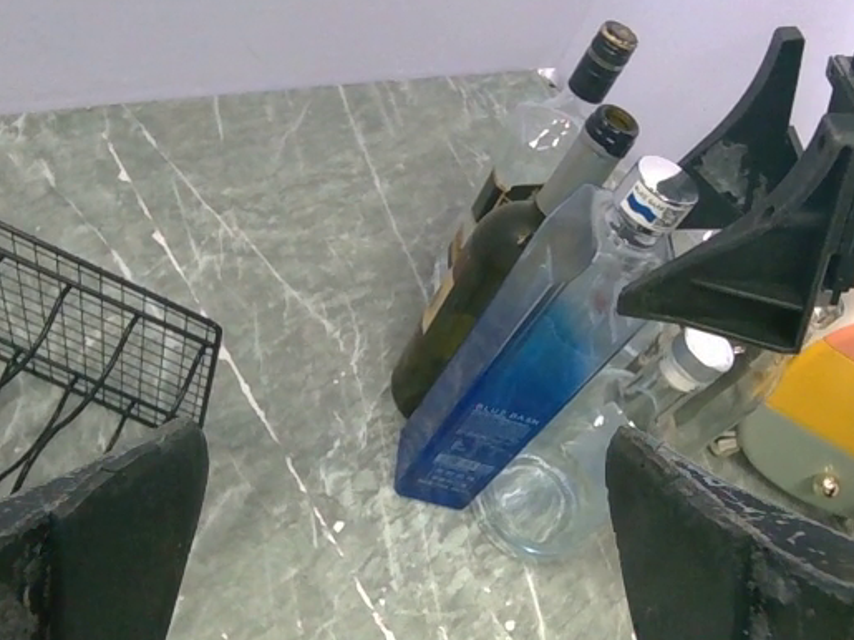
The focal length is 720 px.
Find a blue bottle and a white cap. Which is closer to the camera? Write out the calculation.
Blue bottle: pixel (549, 334), depth ≈ 38.8 cm
White cap: pixel (660, 198), depth ≈ 32.4 cm
Compare the depths: 32.4 < 38.8
Answer: white cap
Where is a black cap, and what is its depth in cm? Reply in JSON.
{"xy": [612, 45], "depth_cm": 48.3}
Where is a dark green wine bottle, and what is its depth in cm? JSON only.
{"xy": [494, 244], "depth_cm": 44.7}
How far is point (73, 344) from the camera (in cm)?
51.4
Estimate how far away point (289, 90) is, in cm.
76.9
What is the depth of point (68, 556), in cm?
9.1
